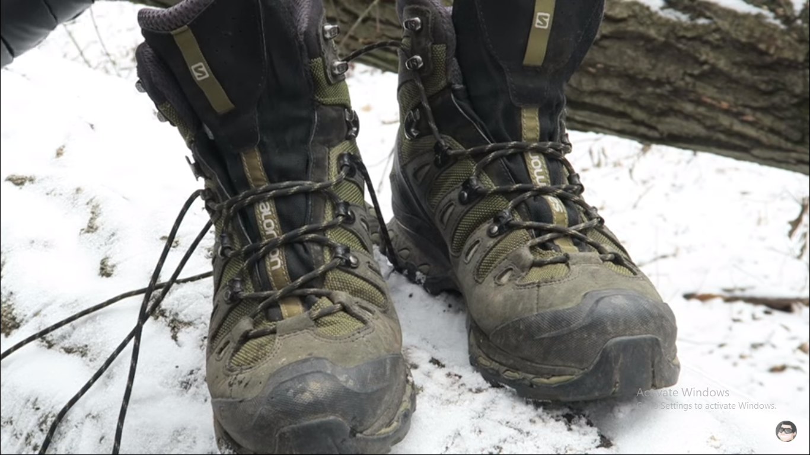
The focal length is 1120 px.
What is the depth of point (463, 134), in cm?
71.6
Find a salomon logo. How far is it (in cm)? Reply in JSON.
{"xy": [270, 232], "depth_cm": 65.7}
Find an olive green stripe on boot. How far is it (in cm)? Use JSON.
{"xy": [201, 70], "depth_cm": 63.1}
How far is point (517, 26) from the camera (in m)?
0.676
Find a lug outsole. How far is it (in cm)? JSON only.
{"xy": [331, 435], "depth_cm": 56.9}
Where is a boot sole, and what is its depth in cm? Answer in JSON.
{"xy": [586, 384], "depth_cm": 61.2}
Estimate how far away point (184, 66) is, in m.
0.631
